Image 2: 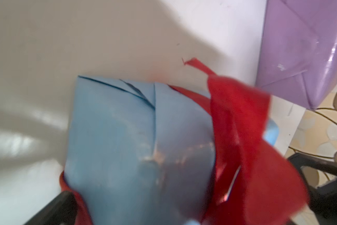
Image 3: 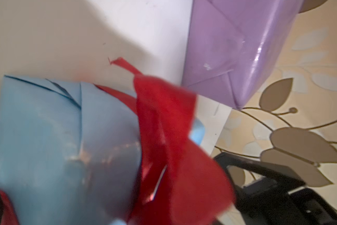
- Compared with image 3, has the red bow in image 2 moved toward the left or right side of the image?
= right
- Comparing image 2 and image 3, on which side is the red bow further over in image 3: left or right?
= left
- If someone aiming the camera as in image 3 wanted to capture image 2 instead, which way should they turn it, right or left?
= left
